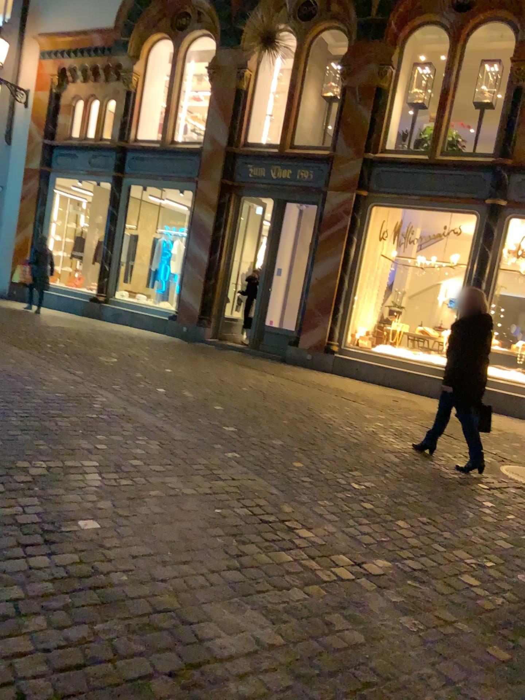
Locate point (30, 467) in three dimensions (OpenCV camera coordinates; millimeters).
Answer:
(-1331, 720, 3340)

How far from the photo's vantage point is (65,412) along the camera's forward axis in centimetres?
452

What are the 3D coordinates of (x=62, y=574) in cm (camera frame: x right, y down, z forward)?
(-79, 92, 231)

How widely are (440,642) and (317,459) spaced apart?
7.59 feet

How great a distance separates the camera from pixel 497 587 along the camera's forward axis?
2963 millimetres

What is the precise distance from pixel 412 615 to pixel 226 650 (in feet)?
3.07

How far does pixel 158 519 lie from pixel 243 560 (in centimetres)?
54

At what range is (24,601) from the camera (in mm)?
2084

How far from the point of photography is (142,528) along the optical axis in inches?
113

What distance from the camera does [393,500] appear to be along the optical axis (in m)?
3.99

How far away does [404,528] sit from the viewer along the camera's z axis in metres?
3.55

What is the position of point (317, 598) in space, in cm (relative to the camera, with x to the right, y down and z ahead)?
(24, 111, 251)

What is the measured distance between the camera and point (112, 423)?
179 inches

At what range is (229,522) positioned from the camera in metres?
3.16

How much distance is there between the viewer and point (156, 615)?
7.08 ft
